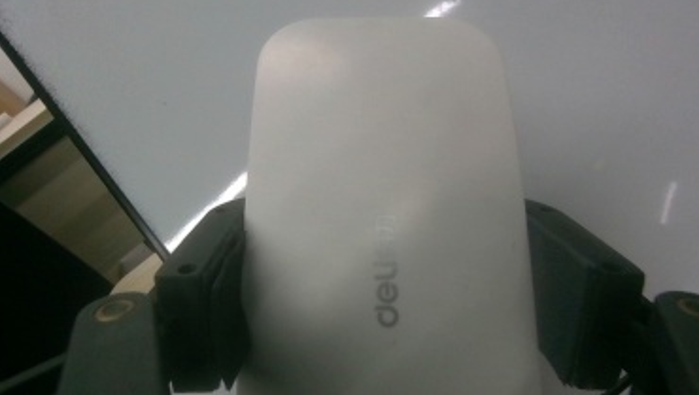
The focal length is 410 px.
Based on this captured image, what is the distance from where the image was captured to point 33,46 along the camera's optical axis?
5.23 inches

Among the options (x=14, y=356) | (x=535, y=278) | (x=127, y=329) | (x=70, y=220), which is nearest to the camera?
(x=127, y=329)

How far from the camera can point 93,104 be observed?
131 mm

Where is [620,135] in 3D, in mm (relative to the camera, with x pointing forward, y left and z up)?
(135, -88, 20)

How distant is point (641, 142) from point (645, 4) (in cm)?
4.7

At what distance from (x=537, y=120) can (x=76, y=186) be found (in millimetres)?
1582

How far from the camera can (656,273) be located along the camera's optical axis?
13.2 centimetres

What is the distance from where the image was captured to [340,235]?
87 millimetres

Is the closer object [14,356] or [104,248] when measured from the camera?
[14,356]

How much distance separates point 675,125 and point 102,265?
69.39 inches

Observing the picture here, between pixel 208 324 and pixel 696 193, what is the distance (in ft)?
0.50

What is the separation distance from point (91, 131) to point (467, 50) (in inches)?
4.60

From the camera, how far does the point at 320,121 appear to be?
94 millimetres

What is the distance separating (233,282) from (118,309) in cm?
2.1

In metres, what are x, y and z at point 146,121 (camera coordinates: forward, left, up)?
(0.130, 0.066, 0.024)

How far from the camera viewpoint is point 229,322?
0.253 ft

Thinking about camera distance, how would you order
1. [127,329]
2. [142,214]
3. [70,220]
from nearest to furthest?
[127,329], [142,214], [70,220]

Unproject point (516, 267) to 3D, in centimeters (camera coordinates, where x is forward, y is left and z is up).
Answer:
(8.8, -3.5, -1.5)

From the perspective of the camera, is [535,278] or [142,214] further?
[142,214]

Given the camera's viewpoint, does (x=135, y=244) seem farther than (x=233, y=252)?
Yes

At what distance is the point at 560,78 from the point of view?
136mm

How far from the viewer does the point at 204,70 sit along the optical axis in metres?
0.13

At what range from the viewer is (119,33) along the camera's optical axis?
133 mm
